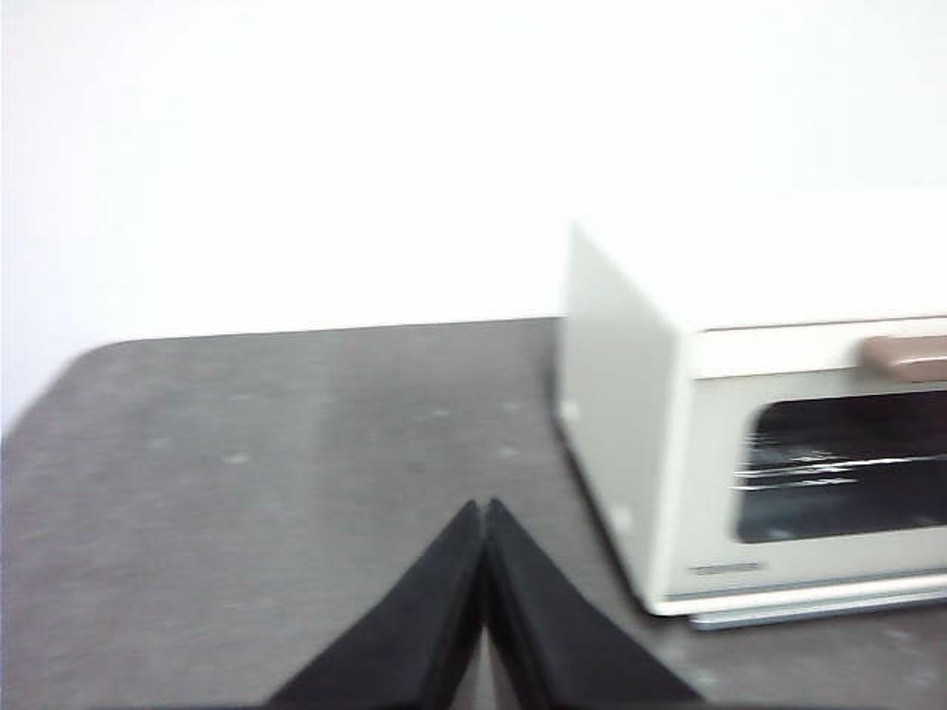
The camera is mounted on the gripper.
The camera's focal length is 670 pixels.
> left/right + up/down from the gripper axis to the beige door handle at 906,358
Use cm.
right 17.6 / down 2.9
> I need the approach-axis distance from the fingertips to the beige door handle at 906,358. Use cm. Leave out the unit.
16.0
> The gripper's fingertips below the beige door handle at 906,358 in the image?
yes
